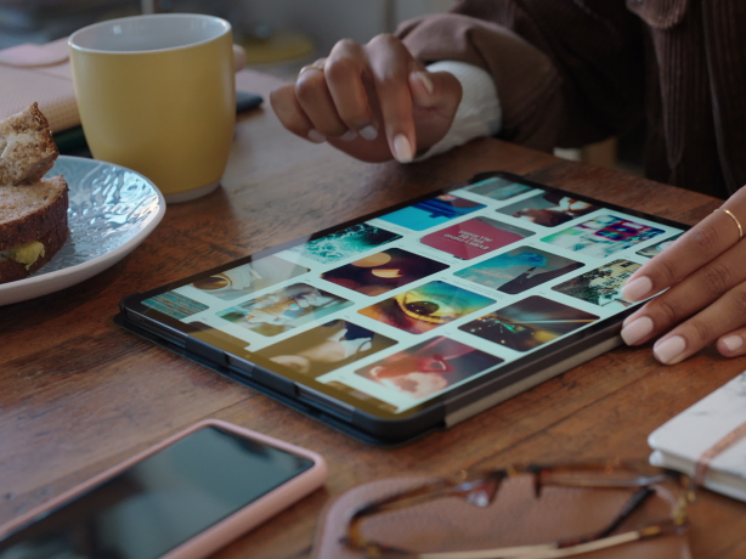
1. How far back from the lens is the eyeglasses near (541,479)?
Around 500 millimetres.
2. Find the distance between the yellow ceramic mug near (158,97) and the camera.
I'd estimate 790 millimetres.
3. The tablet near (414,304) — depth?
The camera is 648 millimetres from the tablet near (414,304).
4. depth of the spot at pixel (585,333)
Somewhere near 619 millimetres.
